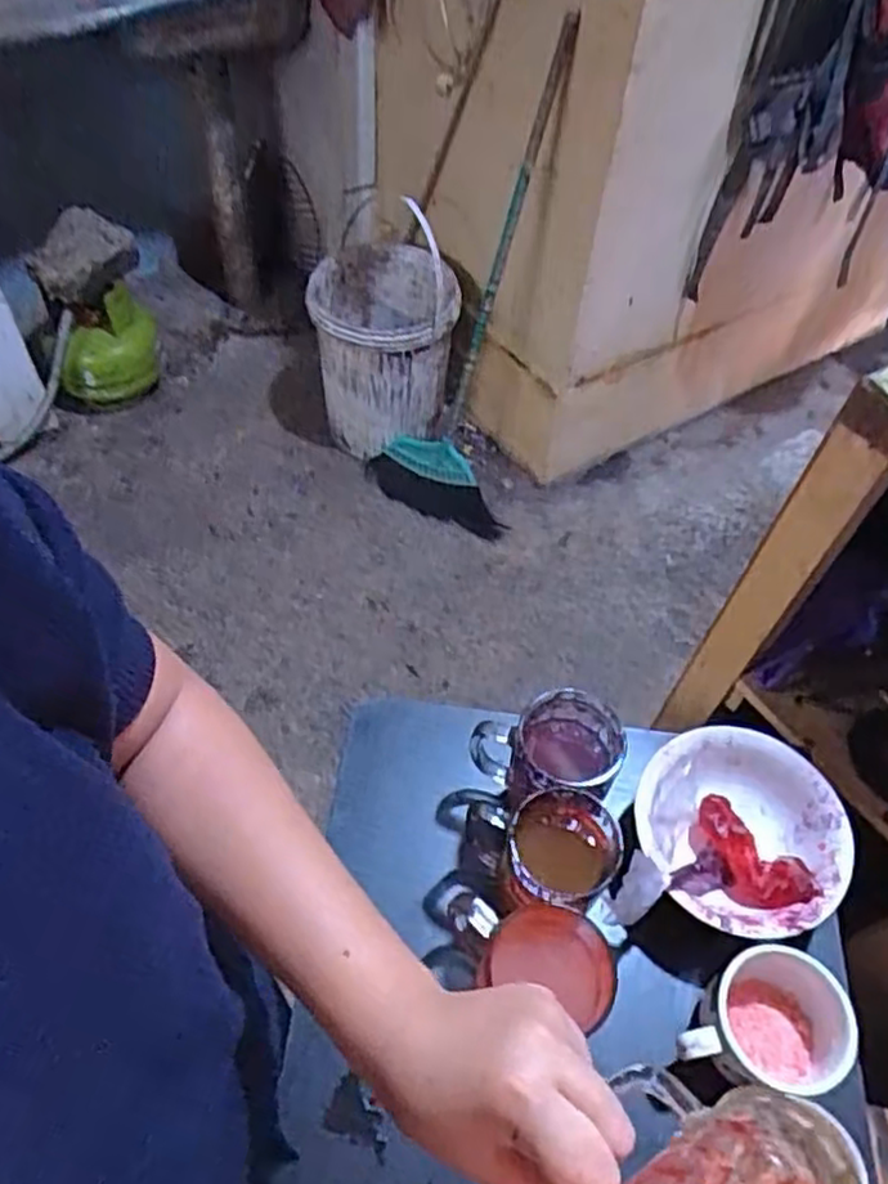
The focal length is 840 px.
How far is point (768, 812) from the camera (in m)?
0.62
